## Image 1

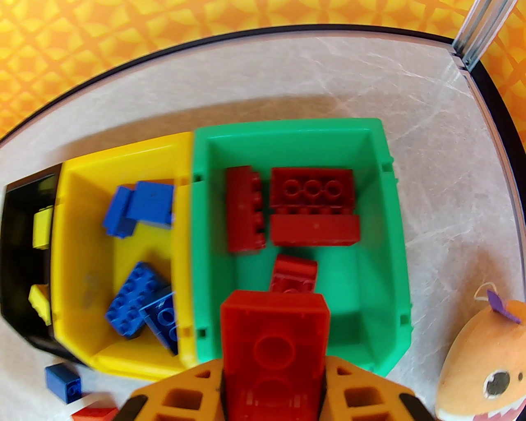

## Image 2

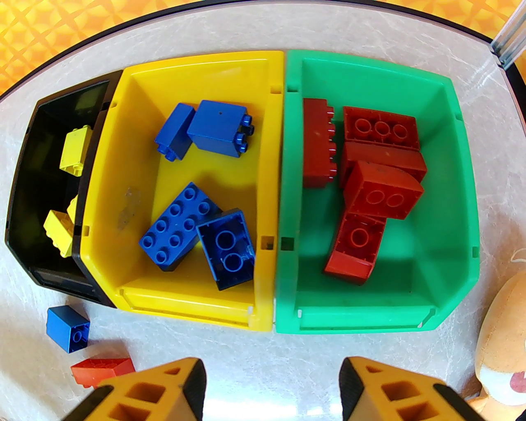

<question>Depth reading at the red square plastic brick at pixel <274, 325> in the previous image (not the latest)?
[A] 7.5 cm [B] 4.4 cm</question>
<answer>A</answer>
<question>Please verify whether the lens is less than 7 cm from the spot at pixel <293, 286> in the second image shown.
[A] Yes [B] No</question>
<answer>B</answer>
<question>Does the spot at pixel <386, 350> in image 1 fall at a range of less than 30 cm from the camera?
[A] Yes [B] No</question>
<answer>A</answer>
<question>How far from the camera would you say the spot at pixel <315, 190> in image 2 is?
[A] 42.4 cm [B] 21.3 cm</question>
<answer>B</answer>
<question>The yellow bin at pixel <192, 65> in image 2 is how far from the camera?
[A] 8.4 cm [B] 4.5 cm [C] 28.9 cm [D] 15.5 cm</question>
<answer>D</answer>
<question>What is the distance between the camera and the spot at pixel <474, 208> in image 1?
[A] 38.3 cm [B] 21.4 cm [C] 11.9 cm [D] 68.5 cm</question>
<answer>B</answer>
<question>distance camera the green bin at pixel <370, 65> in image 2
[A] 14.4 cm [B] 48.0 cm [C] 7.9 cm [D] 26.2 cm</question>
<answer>A</answer>
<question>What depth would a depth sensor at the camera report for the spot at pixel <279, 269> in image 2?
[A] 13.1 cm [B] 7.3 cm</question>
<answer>A</answer>
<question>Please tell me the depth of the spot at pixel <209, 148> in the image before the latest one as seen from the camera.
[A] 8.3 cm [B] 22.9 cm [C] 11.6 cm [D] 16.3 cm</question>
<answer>D</answer>
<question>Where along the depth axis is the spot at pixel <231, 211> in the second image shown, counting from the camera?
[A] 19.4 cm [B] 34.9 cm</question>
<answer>A</answer>
